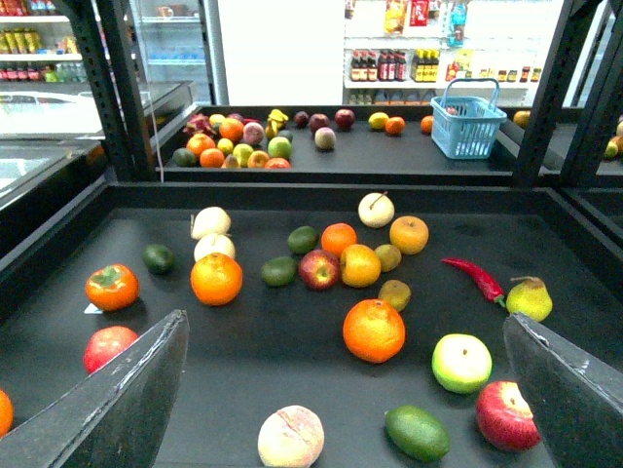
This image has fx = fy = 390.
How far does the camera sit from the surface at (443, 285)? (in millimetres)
Somewhere near 766mm.
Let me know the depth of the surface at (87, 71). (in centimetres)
Approximately 89.7cm.
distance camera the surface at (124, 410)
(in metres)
Somewhere near 0.072m.
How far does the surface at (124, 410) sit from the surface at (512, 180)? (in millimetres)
They're about 1146mm apart.
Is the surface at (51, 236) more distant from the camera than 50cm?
yes
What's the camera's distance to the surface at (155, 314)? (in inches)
Its depth is about 28.0in.
